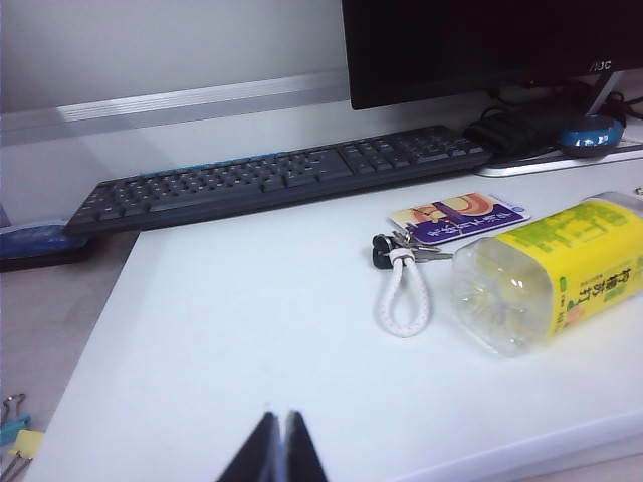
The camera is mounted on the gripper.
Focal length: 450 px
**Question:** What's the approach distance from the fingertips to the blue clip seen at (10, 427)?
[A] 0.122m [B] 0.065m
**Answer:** [A] 0.122m

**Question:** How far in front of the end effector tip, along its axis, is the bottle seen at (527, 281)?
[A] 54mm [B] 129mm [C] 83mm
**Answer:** [B] 129mm

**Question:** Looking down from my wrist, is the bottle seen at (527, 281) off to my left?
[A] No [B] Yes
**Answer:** [A] No

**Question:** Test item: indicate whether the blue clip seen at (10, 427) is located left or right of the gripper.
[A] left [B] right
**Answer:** [A] left

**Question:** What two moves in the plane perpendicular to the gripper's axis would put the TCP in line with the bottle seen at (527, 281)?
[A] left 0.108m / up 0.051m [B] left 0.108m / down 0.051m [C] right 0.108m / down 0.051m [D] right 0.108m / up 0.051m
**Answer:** [C] right 0.108m / down 0.051m

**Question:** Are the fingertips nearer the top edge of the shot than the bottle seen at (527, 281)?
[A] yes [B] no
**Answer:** [B] no

